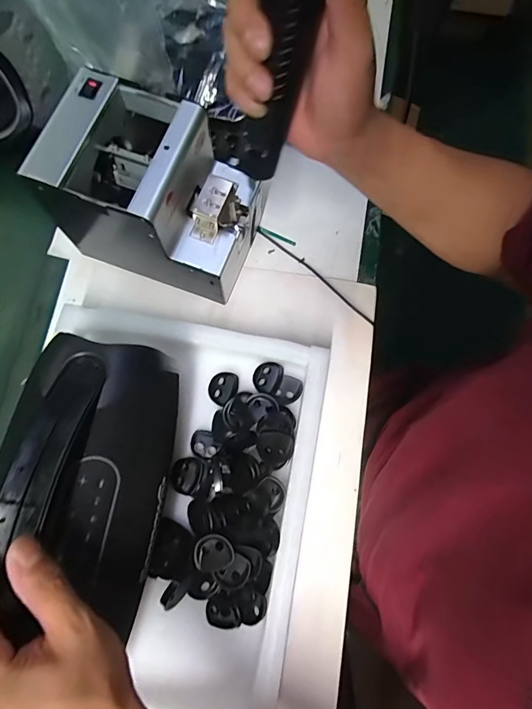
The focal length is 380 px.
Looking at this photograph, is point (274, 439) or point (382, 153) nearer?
point (382, 153)

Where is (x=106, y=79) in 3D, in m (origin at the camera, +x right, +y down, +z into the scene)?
(-0.143, -0.247, 0.344)

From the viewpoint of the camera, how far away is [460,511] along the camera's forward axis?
0.825ft

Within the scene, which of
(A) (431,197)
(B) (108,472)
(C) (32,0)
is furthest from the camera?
(C) (32,0)

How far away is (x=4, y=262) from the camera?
18.38 inches

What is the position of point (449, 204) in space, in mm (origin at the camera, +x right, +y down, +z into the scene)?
(153, -125, 320)

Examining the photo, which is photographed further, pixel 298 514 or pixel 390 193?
pixel 298 514

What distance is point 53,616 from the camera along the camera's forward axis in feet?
0.704

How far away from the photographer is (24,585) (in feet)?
0.698

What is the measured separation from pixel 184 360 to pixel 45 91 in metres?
0.440

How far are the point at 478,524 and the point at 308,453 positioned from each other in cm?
16.3

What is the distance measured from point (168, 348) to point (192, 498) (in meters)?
0.155

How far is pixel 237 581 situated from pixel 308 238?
0.377m

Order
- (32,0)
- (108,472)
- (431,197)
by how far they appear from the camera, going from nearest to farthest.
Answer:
(108,472) → (431,197) → (32,0)

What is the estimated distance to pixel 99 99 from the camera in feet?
1.120

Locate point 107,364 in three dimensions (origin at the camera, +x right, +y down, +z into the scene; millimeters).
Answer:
(-123, 8, 299)

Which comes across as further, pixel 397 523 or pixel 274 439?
pixel 274 439

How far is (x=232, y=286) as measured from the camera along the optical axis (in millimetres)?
436

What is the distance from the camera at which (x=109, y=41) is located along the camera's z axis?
351mm

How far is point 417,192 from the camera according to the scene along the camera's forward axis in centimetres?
31.1

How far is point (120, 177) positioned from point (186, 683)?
0.468 m

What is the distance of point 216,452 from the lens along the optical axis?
38.6 centimetres

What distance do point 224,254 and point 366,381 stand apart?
0.215 metres
